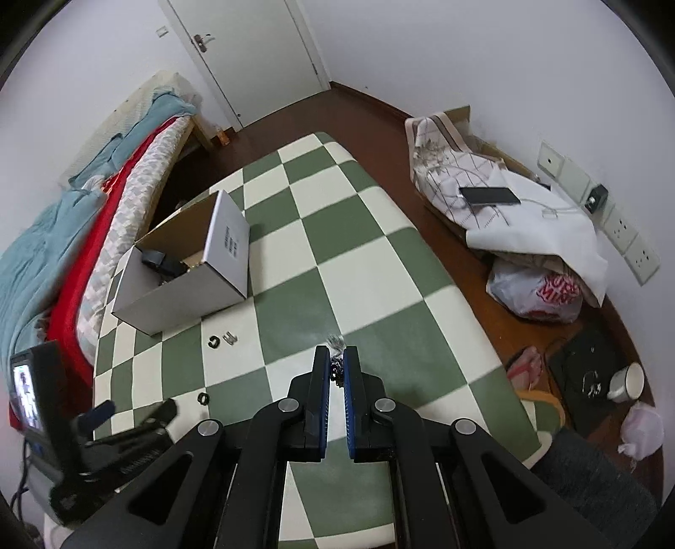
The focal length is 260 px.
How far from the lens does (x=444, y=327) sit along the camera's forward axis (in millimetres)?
189

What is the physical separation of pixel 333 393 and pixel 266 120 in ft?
7.373

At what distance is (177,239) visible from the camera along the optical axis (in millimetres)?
307

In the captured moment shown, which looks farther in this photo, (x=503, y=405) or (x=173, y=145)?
(x=173, y=145)

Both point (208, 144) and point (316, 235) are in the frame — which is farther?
point (208, 144)

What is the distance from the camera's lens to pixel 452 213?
580mm

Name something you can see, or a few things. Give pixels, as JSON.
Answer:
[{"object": "fine silvery chain", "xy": [336, 340]}]

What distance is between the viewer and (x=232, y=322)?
0.827 feet

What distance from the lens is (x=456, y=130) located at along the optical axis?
0.600 m

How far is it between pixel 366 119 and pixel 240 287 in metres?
1.456

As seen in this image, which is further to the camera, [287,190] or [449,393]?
[287,190]

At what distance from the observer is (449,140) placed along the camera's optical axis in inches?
24.23

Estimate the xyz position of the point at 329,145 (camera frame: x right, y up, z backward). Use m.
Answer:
(-0.010, 0.230, -0.377)

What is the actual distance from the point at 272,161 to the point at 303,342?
332 millimetres

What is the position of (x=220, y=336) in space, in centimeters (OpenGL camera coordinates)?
(-11.9, -5.1, -24.8)

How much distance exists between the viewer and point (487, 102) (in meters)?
0.539

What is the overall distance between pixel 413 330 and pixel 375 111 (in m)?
1.607

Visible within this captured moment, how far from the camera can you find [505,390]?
0.150m
